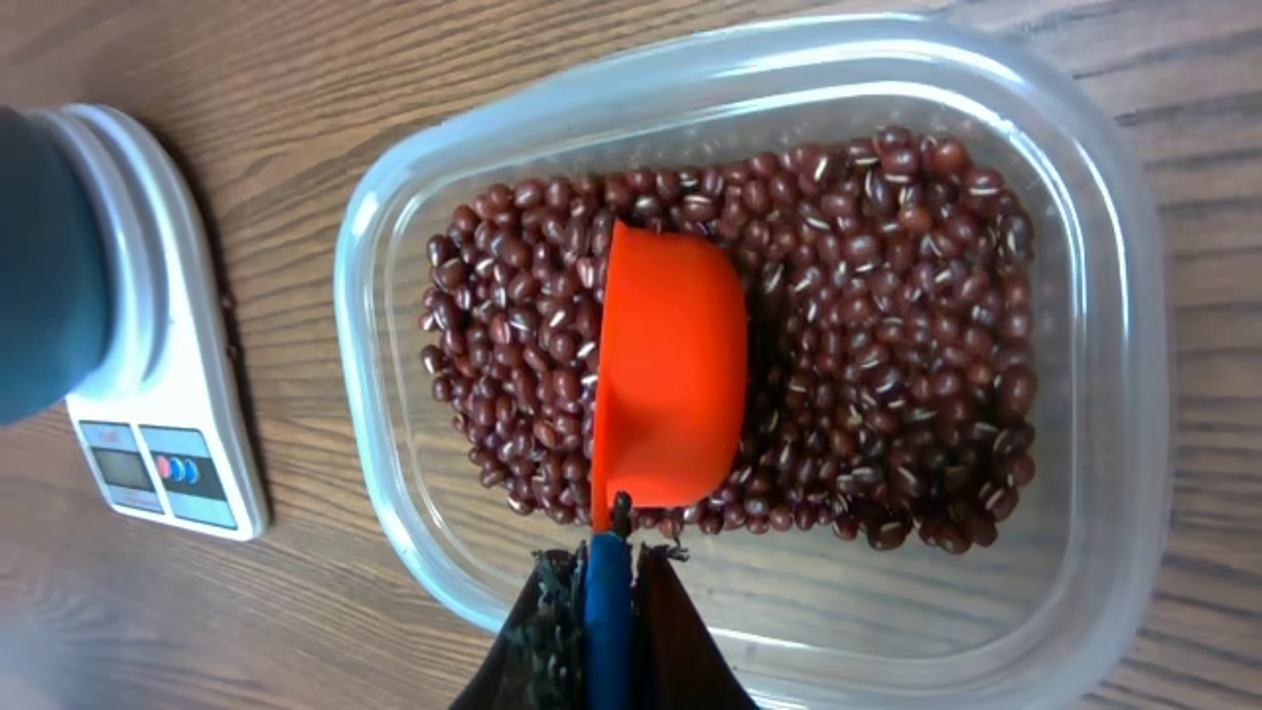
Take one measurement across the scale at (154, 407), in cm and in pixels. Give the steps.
Real size ≈ 21.7 cm
Edge pixels: (88, 105), (182, 527)
Size in pixels = √((182 − 88)² + (527 − 105)²) = 432 px
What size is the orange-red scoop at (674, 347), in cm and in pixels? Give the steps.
Real size ≈ 5.4 cm
Edge pixels: (661, 505), (684, 237)
Size in pixels = √((684 − 661)² + (505 − 237)²) = 269 px
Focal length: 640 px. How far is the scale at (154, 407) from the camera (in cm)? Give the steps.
Distance from the camera = focal length × real size ÷ size in pixels = 640 × 21.7 ÷ 432 = 32.1 cm
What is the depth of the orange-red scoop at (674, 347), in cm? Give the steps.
Distance from the camera = focal length × real size ÷ size in pixels = 640 × 5.4 ÷ 269 = 12.8 cm
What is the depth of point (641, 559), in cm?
8.6
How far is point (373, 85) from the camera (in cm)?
23.8
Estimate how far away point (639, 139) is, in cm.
13.0
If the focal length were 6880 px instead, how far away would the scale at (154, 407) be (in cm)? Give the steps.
Distance from the camera = focal length × real size ÷ size in pixels = 6880 × 21.7 ÷ 432 = 345.6 cm
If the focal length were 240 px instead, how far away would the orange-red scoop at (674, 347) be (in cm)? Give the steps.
Distance from the camera = focal length × real size ÷ size in pixels = 240 × 5.4 ÷ 269 = 4.8 cm
